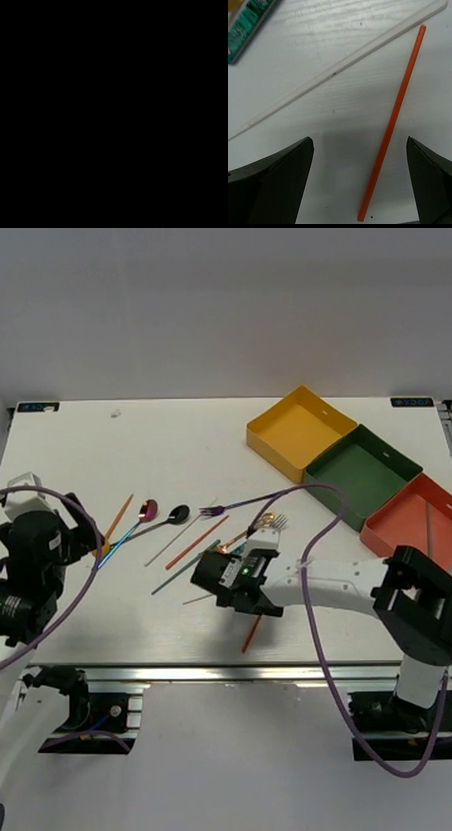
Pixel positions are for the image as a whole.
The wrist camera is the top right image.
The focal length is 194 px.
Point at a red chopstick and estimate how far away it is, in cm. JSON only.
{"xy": [392, 121], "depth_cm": 16.8}
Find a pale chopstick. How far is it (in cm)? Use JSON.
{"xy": [334, 73], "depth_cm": 15.3}
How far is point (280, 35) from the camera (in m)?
0.145
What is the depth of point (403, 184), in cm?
19.0
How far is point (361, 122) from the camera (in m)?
0.169
